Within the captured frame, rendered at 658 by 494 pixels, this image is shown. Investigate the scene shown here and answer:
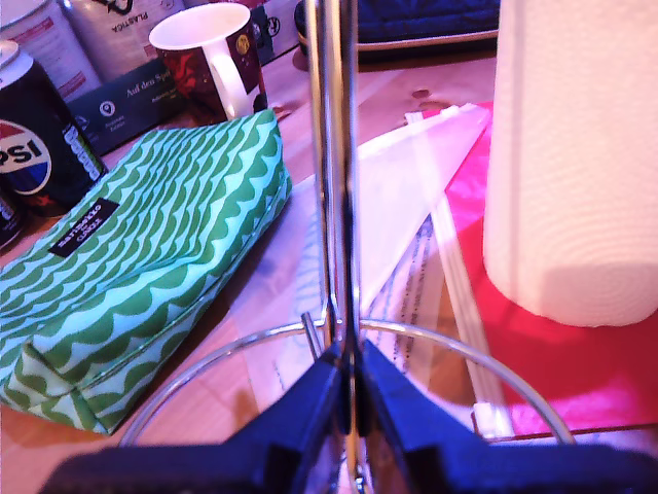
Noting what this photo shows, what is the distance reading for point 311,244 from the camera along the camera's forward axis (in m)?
0.29

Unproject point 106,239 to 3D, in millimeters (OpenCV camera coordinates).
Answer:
(-152, -9, 309)

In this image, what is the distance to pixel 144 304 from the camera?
22.0cm

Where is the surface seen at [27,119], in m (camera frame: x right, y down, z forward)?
(-0.200, -0.086, 0.301)

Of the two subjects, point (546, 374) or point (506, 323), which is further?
point (506, 323)

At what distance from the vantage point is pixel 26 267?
0.30 m

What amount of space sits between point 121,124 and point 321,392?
0.39 metres

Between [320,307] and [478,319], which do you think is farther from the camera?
[320,307]

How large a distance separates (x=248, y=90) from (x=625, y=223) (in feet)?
0.99

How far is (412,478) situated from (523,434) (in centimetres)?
15.3

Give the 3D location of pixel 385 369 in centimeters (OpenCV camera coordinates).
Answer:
(1.2, 2.8, 10.9)

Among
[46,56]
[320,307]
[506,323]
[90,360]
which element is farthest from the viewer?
[46,56]

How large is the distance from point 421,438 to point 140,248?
9.99 inches

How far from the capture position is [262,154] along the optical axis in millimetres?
287

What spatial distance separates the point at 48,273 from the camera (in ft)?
0.95

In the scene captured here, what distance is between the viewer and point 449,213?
0.955ft

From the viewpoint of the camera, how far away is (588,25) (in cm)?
13.3

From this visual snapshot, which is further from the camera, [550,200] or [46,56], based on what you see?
[46,56]

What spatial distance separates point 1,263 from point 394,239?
0.914 feet

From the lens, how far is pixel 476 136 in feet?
1.10

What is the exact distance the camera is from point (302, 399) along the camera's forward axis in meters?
0.10

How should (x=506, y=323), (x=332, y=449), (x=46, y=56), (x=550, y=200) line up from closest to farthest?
1. (x=332, y=449)
2. (x=550, y=200)
3. (x=506, y=323)
4. (x=46, y=56)

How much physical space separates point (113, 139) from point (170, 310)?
9.81 inches
